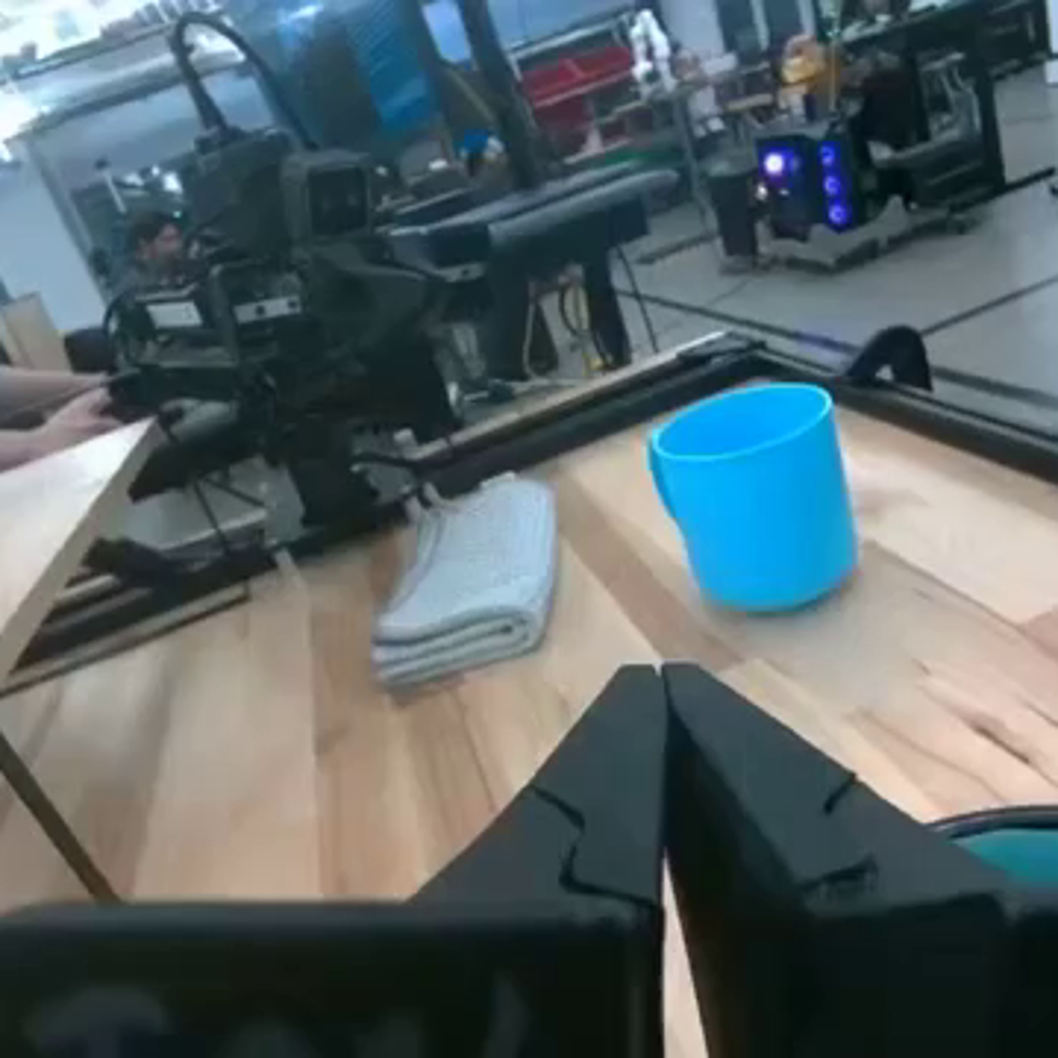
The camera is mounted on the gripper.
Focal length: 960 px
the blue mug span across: 82 millimetres
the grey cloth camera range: 509 millimetres
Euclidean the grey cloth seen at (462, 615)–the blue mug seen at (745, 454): 179 millimetres
